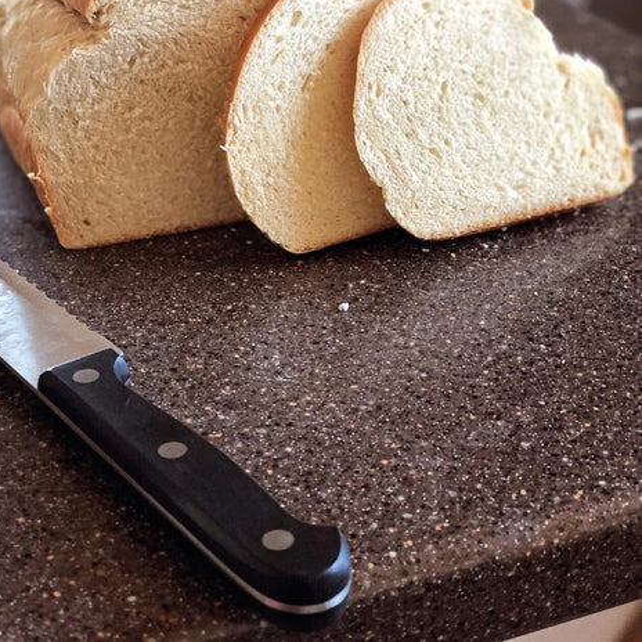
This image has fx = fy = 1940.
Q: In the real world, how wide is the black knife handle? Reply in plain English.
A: I'd say 0.024 m.
